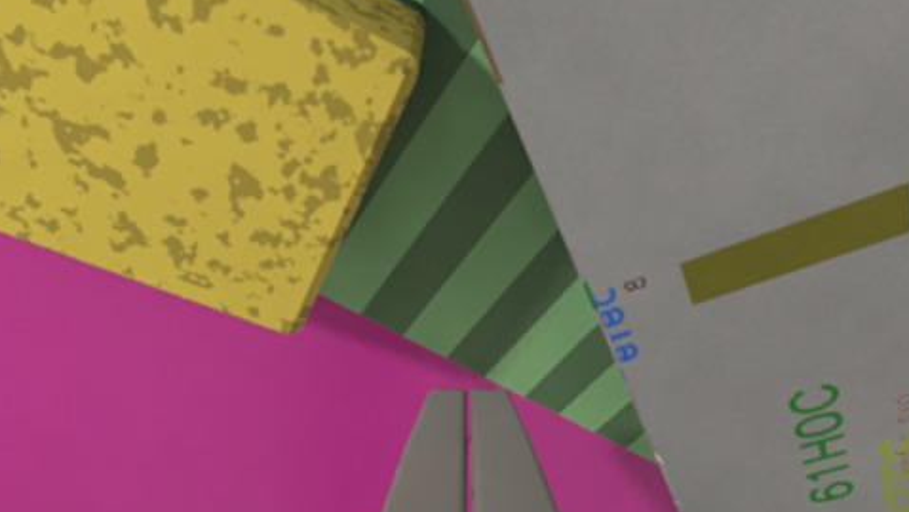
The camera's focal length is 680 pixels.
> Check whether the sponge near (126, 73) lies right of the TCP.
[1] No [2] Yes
1
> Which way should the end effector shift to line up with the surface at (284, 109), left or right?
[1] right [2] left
2
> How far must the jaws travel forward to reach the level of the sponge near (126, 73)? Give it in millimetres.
6 mm
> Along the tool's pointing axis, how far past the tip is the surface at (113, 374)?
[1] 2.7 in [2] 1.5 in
2
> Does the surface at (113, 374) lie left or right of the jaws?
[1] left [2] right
1
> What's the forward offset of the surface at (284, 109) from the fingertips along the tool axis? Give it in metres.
0.006 m
